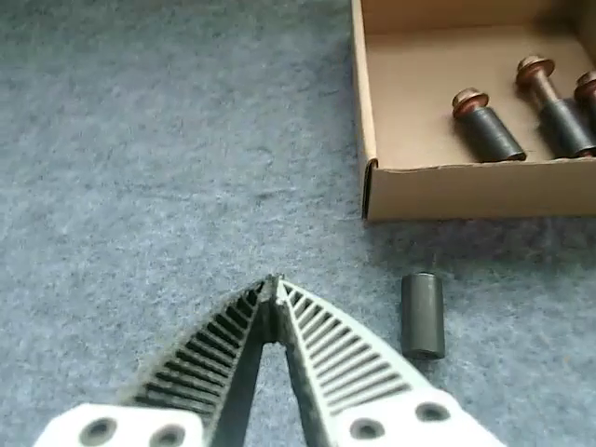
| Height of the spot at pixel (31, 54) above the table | 0.0 cm |
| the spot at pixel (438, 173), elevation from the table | 4.5 cm |
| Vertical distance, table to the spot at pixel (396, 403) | 10.9 cm |
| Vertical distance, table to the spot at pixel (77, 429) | 12.0 cm |
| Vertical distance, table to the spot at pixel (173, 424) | 11.9 cm |
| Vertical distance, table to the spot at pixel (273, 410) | 0.0 cm |
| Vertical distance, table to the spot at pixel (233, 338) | 9.4 cm |
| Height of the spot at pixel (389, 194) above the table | 3.0 cm |
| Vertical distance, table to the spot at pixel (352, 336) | 9.3 cm |
